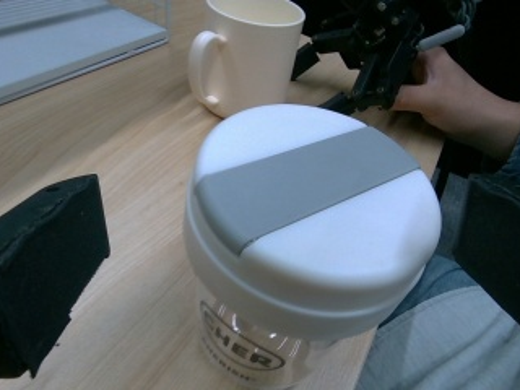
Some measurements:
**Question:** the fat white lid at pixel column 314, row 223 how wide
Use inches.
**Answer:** 2.8 in or so.

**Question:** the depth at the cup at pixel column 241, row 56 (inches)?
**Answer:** I'd estimate 10.7 in.

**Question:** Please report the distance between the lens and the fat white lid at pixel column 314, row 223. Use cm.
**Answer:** Looks like 9.7 cm.

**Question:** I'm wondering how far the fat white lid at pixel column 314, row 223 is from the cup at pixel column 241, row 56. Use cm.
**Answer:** My estimate is 21.0 cm.

